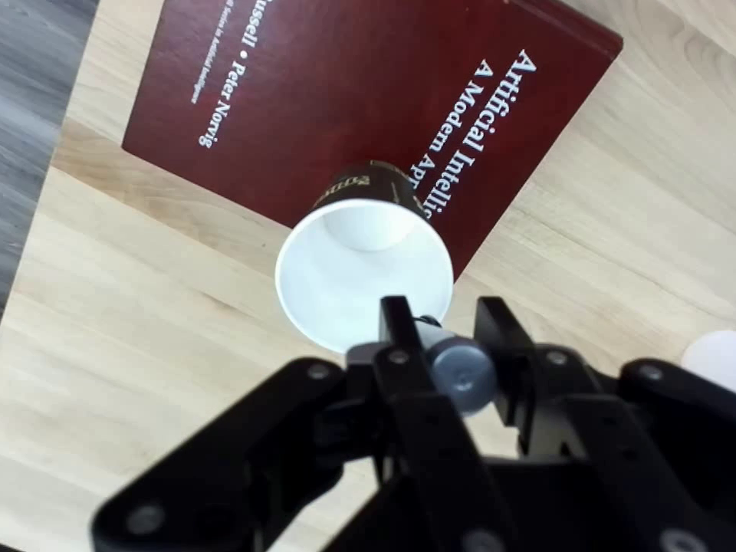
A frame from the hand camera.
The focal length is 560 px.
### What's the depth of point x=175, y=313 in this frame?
Approx. 46.8cm.

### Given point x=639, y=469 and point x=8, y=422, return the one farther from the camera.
Point x=8, y=422.

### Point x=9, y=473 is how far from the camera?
Approx. 57.4cm.

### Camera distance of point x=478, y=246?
Approx. 38.9cm.

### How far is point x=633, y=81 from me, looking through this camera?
Approx. 36.8cm.

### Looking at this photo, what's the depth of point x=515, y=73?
Approx. 33.0cm.

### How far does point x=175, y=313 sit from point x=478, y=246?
Approx. 25.5cm.

